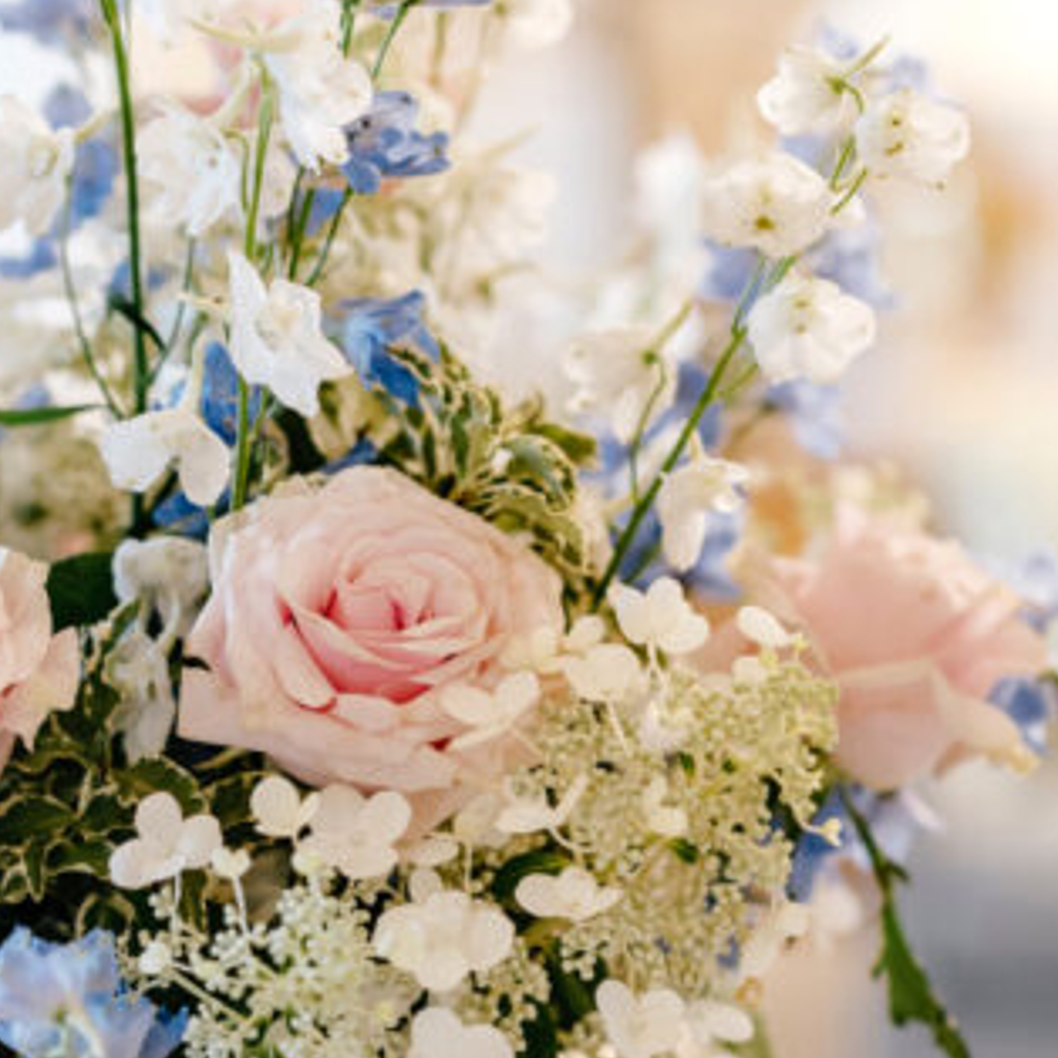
> Jaw opening for the pink rose at x=362, y=635?
a: 0.17 m
b: 0.62 m
c: 0.33 m
d: 0.09 m
d
> Roughly how far is the floral arrangement at x=146, y=534 from the pink rose at x=362, y=635 in the actual scene?
a: 0.14 m
b: 0.26 m
c: 0.48 m
a
